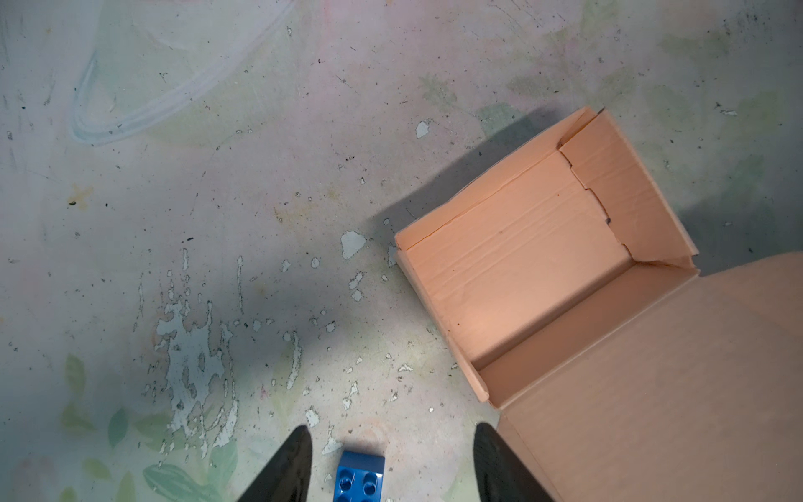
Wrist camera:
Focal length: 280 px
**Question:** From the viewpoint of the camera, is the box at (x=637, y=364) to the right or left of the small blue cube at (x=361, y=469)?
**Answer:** right

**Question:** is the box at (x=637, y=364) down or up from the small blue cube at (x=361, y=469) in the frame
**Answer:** up

